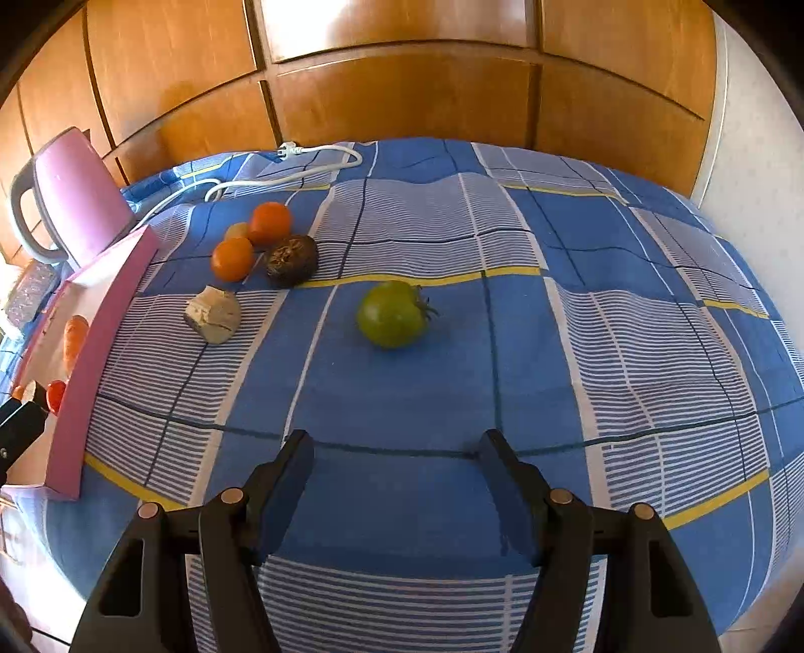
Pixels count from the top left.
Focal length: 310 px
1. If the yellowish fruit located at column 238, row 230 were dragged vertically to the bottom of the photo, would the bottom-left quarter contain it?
yes
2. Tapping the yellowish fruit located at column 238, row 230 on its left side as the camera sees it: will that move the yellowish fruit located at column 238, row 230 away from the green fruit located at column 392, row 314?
no
